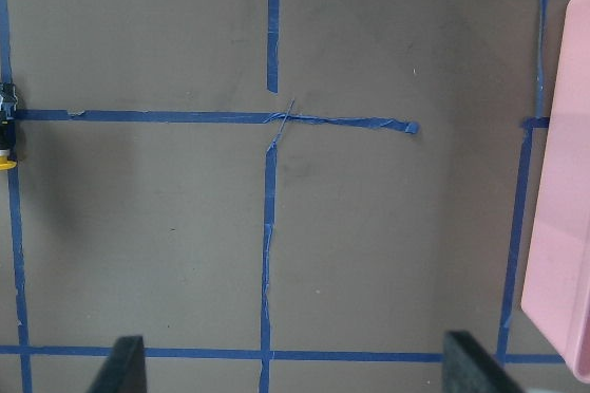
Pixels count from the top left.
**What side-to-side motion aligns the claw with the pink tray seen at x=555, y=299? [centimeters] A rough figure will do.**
right 24

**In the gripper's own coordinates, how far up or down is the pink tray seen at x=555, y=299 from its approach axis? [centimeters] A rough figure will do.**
down 8

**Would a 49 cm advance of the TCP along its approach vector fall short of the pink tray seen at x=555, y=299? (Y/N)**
N.

